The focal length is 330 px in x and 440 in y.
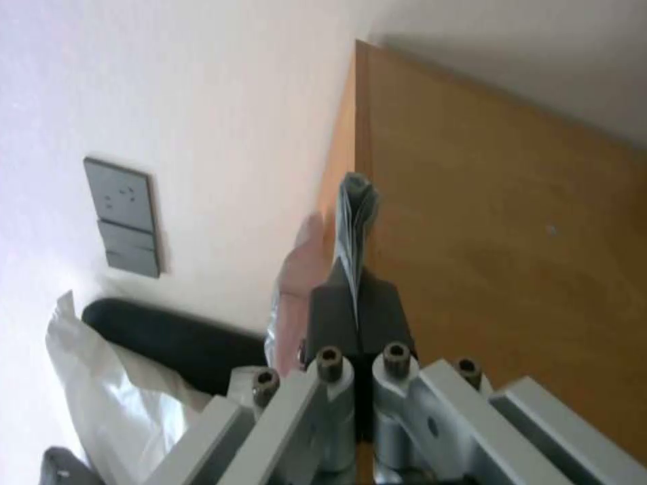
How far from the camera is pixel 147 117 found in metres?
0.419

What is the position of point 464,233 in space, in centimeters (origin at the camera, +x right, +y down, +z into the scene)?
(9.3, -0.4, 21.9)

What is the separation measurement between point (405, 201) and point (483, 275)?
5.9 cm

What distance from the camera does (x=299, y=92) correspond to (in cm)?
38.9

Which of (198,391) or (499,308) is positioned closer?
(499,308)

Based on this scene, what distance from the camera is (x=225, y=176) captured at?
0.463m

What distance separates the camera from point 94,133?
43.7 cm

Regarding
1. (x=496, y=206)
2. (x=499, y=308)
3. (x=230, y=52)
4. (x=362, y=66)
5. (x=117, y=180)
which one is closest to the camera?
(x=499, y=308)

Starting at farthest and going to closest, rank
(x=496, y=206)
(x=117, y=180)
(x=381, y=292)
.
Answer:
(x=117, y=180), (x=496, y=206), (x=381, y=292)

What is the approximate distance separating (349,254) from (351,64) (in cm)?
25.3

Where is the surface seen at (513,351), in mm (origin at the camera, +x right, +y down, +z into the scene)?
(103, 44, 178)

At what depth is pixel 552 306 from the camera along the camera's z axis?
0.205 metres

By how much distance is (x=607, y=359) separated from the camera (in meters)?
0.195

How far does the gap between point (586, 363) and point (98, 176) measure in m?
0.567

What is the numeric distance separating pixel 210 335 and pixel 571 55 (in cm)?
64.5

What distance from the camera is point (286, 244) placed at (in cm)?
53.1

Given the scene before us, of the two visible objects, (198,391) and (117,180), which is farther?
(198,391)

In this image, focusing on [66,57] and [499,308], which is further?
[66,57]

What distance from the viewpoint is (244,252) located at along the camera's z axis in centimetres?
54.9

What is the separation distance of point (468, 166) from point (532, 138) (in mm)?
115

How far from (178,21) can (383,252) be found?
308 mm

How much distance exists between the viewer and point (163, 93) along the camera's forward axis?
1.311ft

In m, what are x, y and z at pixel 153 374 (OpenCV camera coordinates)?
(-0.312, 0.182, 0.605)
